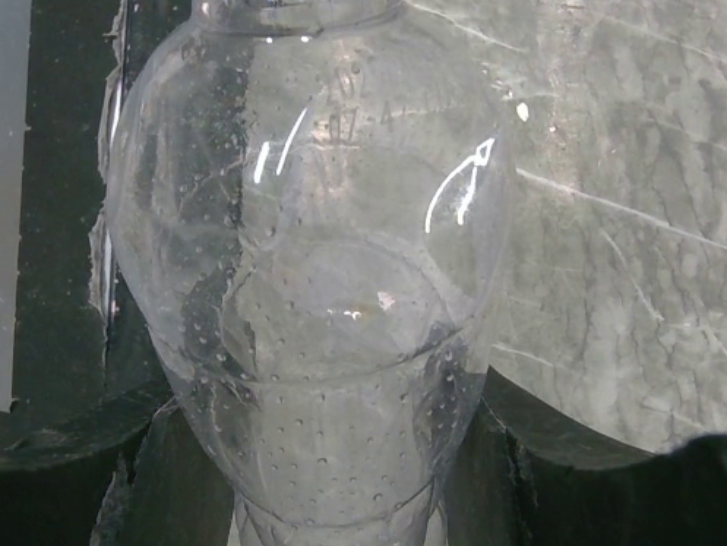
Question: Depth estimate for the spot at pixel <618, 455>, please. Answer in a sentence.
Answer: Looking through the camera, the spot at pixel <618, 455> is about 2.7 inches away.

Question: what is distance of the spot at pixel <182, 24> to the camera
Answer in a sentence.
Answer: Measured from the camera, the spot at pixel <182, 24> is 11.2 inches away.

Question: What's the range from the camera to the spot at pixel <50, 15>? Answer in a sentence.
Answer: The distance between the lens and the spot at pixel <50, 15> is 11.6 inches.

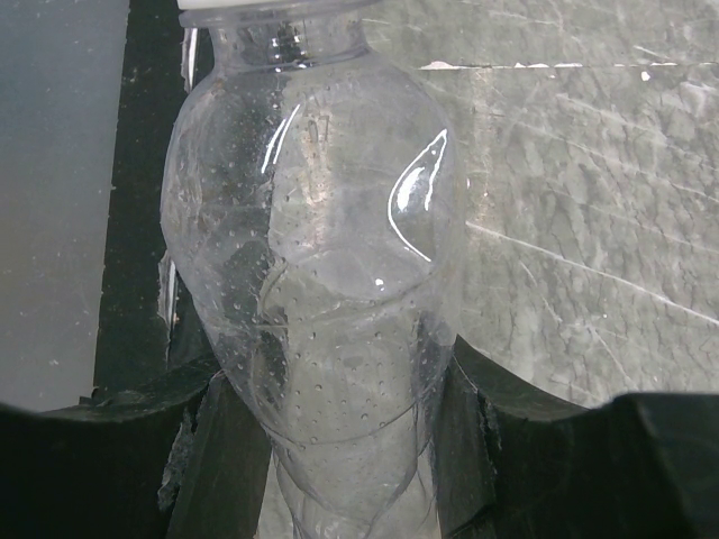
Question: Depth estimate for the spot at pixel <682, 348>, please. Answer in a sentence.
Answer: Looking through the camera, the spot at pixel <682, 348> is about 10.8 inches away.

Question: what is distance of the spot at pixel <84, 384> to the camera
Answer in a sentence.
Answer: Measured from the camera, the spot at pixel <84, 384> is 11.7 inches away.

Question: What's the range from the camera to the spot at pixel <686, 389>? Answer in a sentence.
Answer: The distance between the lens and the spot at pixel <686, 389> is 10.6 inches.

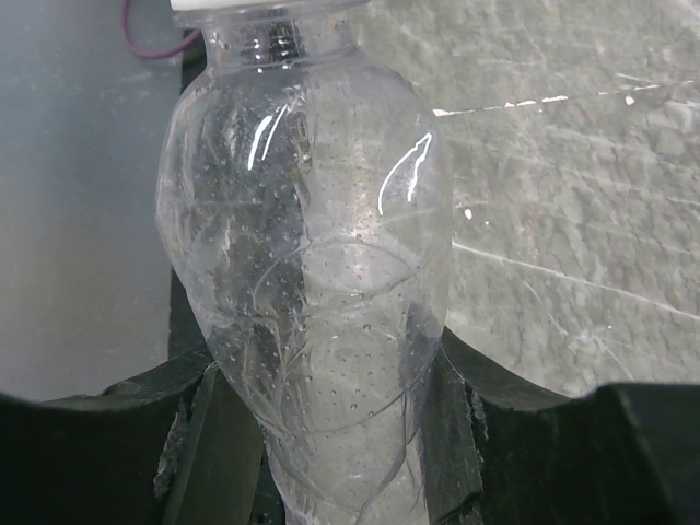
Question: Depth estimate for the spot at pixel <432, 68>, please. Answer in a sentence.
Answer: Looking through the camera, the spot at pixel <432, 68> is about 13.9 inches away.

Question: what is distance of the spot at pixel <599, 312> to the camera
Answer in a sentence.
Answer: Measured from the camera, the spot at pixel <599, 312> is 11.5 inches away.

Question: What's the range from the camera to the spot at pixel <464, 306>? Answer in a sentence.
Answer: The distance between the lens and the spot at pixel <464, 306> is 12.4 inches.

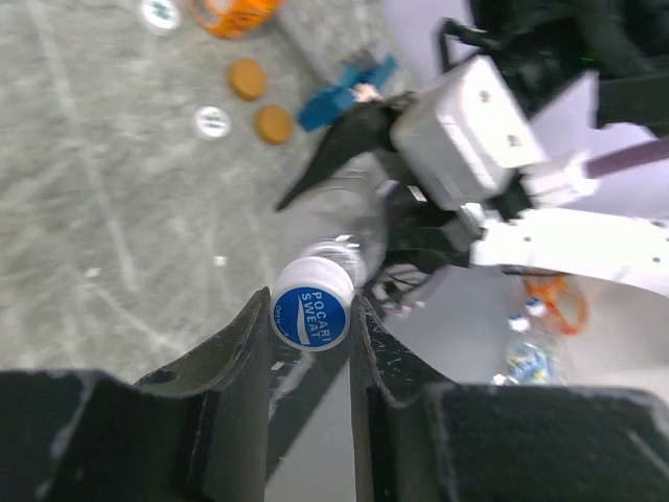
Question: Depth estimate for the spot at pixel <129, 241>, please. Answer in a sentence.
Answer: Looking through the camera, the spot at pixel <129, 241> is about 12.9 inches away.

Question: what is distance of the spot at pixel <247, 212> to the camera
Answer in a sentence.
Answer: Measured from the camera, the spot at pixel <247, 212> is 15.9 inches away.

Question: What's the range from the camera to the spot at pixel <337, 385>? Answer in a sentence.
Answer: The distance between the lens and the spot at pixel <337, 385> is 2.8 inches.

